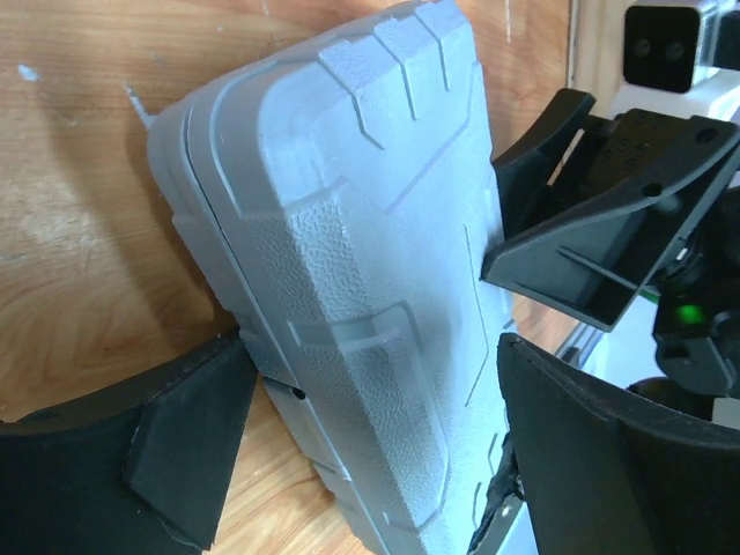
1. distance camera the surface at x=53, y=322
10.5 cm
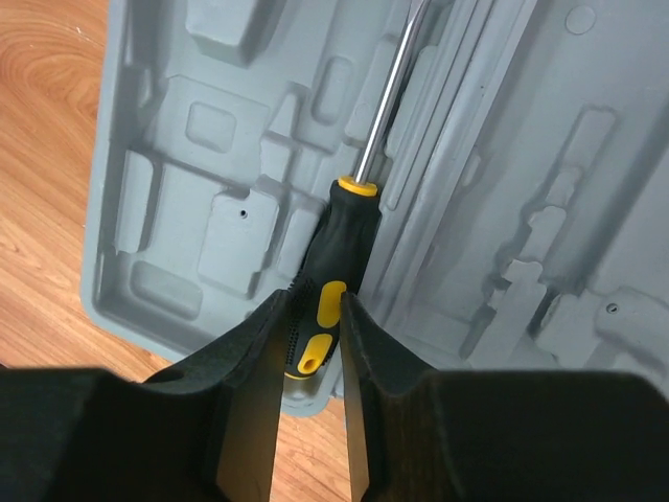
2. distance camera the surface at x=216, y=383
6.8 cm
